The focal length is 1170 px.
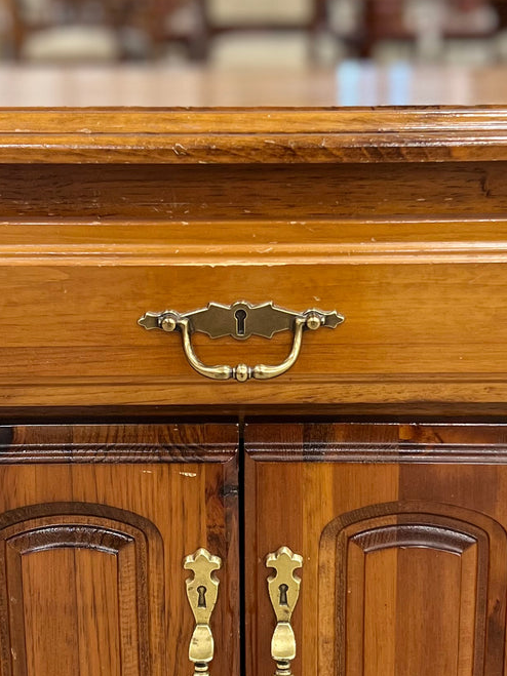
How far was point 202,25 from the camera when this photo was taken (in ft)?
16.2

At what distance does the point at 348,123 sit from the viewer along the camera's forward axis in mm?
756

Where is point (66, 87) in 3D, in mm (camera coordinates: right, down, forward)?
(-160, -214, 1011)

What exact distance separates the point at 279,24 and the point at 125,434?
383cm

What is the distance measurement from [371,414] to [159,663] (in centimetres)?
24

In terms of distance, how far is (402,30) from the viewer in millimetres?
7118

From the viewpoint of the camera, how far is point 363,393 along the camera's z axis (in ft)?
2.62

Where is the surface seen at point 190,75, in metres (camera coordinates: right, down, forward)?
(-0.07, -0.27, 1.23)

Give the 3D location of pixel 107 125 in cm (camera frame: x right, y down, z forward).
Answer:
(-9, -14, 76)

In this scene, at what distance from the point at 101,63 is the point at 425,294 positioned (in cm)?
496

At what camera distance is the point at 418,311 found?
0.78 m

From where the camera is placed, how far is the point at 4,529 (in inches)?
32.9

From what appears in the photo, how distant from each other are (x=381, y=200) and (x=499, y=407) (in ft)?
0.56

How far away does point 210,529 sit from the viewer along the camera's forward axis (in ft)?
2.70

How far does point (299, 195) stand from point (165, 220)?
0.09 meters

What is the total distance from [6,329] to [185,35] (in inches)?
299

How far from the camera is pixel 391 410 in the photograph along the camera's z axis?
0.82 meters

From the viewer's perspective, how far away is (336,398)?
0.80 metres
